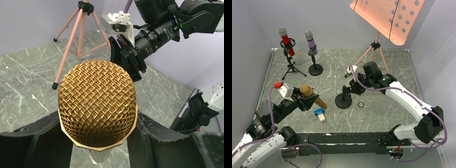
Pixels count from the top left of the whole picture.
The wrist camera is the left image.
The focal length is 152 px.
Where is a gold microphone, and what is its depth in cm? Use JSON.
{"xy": [96, 103], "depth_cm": 7.8}
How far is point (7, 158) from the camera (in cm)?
4.7
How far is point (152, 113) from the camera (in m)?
0.600
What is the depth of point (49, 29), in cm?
75.9
